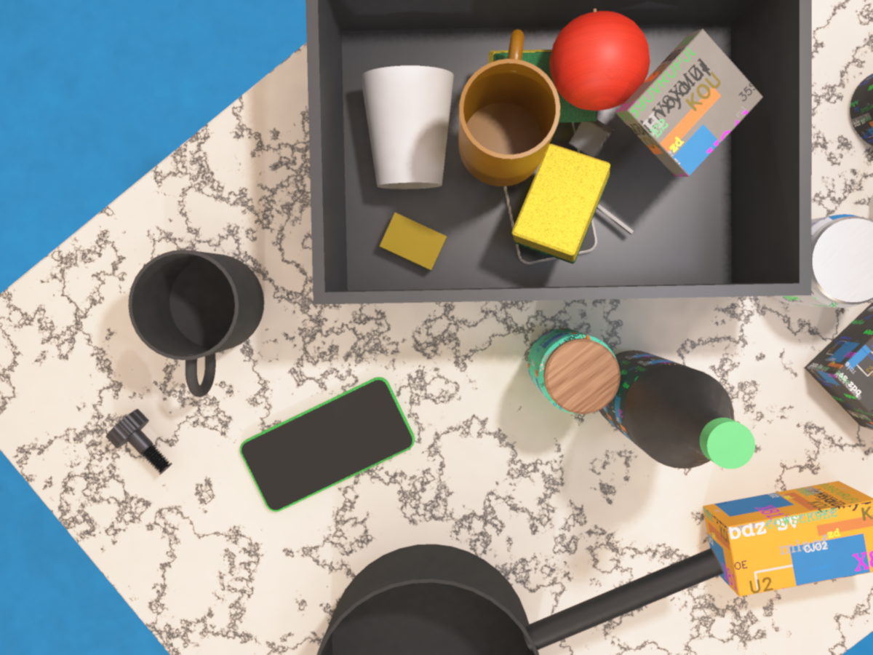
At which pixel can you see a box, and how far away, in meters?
(792, 537), 0.807 meters

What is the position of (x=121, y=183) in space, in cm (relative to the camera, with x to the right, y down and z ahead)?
(-53.2, -24.4, 156.2)

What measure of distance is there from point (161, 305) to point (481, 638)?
17.20 inches

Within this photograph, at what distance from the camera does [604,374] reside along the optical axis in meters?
0.746

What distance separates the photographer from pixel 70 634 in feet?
5.249

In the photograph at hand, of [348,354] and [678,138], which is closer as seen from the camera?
[678,138]

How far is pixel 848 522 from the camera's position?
80.6cm

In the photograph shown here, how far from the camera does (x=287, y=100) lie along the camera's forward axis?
2.854 ft

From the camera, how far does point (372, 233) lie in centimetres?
87.2

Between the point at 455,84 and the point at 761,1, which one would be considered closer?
the point at 761,1

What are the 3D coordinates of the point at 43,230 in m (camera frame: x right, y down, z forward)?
(-0.665, -0.164, 1.567)

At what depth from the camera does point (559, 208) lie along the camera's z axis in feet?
2.523

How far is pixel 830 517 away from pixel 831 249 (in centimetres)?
23.7

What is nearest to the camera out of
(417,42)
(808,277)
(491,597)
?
(808,277)

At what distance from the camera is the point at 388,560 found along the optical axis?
2.827ft

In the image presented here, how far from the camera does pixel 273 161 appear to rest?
34.35 inches

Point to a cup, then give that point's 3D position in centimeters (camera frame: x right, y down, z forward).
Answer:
(408, 124), at (-2.4, -17.4, 79.1)

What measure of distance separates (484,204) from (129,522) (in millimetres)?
456

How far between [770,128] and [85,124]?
1189mm
